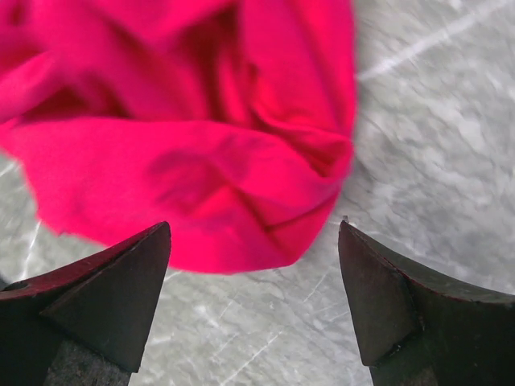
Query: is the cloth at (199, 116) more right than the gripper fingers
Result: no
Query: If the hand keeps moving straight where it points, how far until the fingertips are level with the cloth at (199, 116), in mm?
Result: 46
